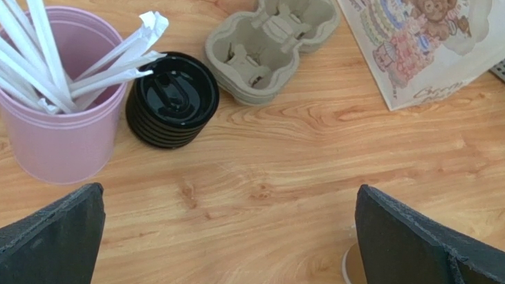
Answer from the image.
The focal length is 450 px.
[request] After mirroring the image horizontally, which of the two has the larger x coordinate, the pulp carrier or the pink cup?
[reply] the pink cup
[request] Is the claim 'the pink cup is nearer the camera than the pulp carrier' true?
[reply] yes
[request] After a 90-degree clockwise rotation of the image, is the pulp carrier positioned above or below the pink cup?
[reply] below
